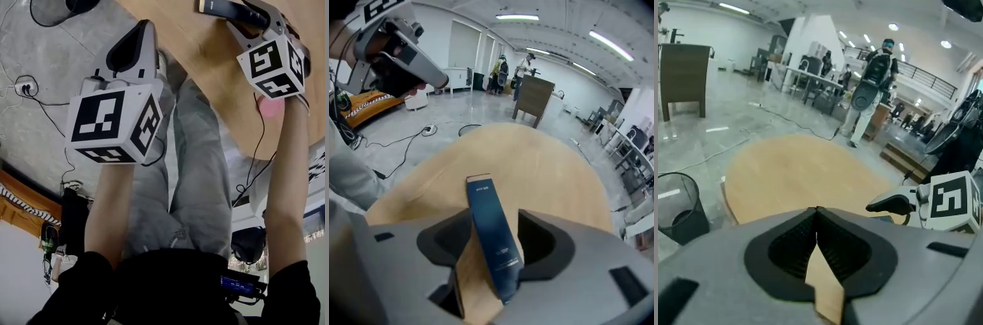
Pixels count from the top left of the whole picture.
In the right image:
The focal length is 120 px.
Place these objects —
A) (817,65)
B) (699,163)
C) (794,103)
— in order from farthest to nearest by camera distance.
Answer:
(817,65)
(794,103)
(699,163)

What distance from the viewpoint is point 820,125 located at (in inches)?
81.10

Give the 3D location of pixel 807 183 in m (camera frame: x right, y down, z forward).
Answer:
(-0.032, 0.055, 0.327)

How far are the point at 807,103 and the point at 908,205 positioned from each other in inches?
133.83

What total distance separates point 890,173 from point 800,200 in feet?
5.611

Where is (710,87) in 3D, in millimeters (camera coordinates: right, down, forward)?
(-2152, -1407, 1681)

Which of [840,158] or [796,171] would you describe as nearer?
[796,171]

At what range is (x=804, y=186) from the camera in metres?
0.314

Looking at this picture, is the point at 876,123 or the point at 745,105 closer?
the point at 745,105

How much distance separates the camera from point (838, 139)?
1892 mm

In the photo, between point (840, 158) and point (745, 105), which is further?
point (745, 105)

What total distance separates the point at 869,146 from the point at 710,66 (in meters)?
3.474

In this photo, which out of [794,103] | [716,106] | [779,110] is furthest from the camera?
[794,103]

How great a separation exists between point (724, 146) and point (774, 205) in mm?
949

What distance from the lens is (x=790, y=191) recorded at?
0.935ft

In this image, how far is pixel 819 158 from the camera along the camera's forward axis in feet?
1.426

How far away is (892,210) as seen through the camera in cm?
24.4

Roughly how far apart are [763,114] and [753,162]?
5.186ft

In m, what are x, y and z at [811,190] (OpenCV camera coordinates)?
(-0.022, 0.071, 0.312)

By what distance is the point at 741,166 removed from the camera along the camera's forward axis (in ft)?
0.906

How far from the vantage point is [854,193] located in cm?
36.3

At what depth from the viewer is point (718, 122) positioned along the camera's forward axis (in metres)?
1.039

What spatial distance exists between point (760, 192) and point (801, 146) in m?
0.246
